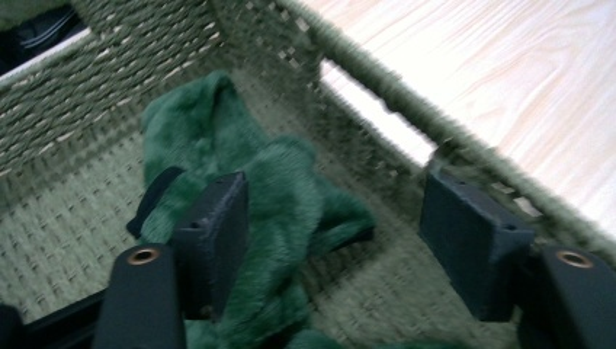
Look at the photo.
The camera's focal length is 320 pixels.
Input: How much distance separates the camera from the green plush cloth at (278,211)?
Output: 0.165 metres
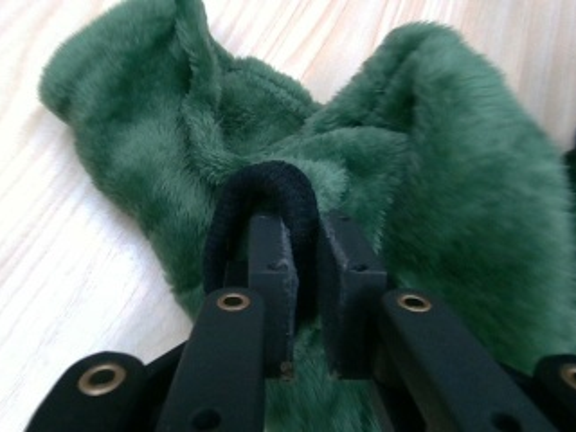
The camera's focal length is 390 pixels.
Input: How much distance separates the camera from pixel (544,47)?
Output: 0.227 metres
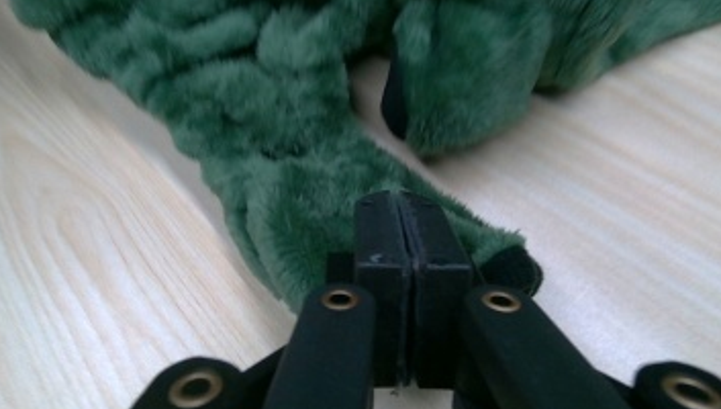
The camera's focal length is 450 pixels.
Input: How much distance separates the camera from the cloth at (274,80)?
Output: 0.144 metres
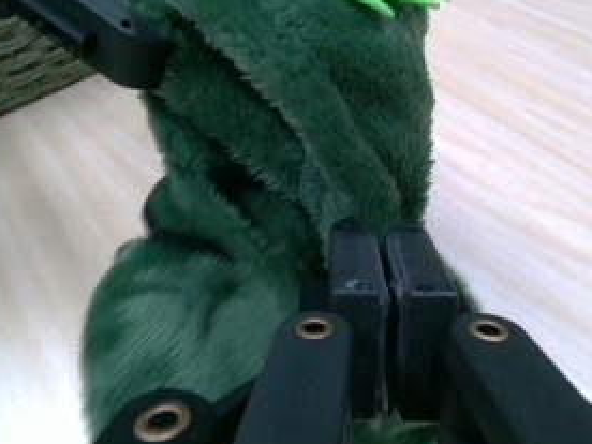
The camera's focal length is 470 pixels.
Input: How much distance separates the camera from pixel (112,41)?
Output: 0.132 metres
